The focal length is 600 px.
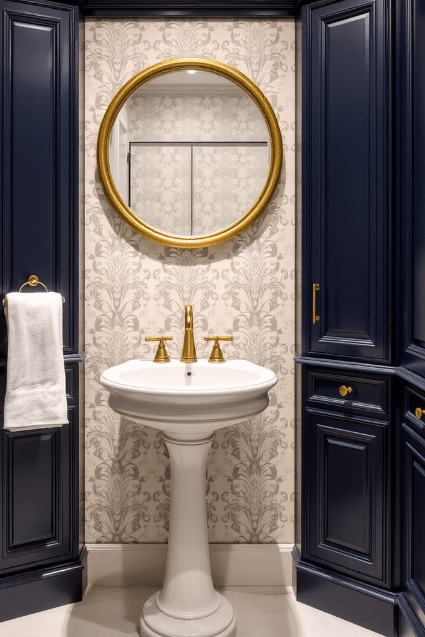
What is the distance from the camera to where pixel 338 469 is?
2220mm

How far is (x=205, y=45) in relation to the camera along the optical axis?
90.8 inches

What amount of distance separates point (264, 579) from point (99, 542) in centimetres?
67

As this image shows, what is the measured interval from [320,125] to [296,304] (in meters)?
0.69

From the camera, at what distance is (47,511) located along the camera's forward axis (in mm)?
2198

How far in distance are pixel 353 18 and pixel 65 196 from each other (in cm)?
122

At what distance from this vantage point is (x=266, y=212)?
7.74 ft

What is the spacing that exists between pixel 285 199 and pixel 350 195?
0.99ft

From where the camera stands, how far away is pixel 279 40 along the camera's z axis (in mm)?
2318

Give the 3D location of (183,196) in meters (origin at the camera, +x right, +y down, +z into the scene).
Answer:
(-0.12, -0.48, 2.33)

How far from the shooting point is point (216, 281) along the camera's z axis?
2.38m

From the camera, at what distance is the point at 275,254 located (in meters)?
2.37

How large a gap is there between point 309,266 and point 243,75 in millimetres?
796

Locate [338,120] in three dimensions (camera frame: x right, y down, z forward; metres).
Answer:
(0.46, -0.72, 2.15)

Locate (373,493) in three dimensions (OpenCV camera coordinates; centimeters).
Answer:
(56, 60, 212)

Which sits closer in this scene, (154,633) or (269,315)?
(154,633)

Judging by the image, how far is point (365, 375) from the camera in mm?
2122

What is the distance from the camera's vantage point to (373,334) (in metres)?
2.10

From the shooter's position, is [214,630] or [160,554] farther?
[160,554]

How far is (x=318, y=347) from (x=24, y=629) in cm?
143

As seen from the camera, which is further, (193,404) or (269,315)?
(269,315)
